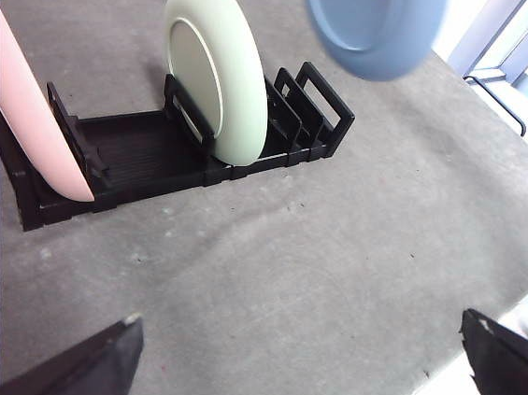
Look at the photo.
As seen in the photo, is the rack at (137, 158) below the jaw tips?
no
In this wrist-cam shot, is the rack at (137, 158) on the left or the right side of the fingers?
left
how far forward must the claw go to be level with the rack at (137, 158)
38.1cm
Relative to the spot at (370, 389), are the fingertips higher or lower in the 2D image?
higher
